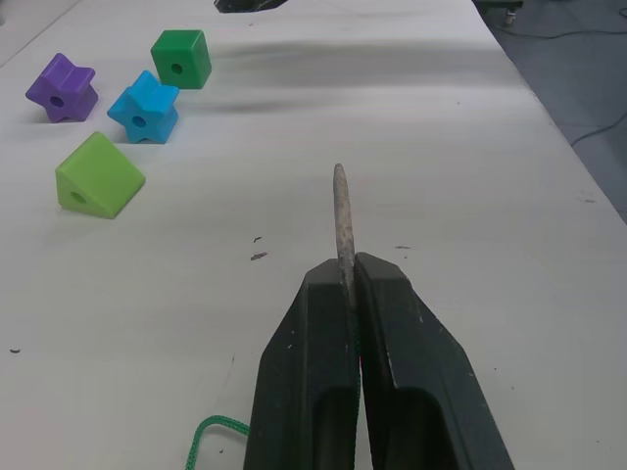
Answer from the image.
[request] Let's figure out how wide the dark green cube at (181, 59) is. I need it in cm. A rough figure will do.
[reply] 4 cm
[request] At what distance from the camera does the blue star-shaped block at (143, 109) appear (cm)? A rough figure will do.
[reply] 21 cm
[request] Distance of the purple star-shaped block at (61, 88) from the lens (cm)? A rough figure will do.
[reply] 23 cm
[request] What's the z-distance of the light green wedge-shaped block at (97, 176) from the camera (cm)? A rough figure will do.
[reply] 18 cm
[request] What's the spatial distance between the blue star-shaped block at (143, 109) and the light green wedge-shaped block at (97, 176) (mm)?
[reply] 50 mm
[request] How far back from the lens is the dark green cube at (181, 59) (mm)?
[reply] 251 mm
